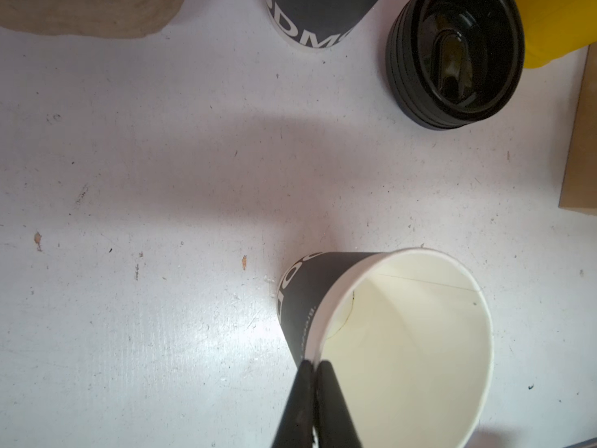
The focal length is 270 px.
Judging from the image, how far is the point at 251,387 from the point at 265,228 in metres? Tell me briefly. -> It comes to 0.113 metres.
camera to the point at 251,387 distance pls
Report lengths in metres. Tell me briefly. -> Estimated at 0.209 metres.
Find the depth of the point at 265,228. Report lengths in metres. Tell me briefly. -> It's about 0.200 metres away.
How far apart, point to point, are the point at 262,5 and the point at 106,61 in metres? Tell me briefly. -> Best guess: 0.104 metres.
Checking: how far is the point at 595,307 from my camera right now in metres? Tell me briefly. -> 0.274 metres or so.
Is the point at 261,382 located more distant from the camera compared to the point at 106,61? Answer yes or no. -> yes
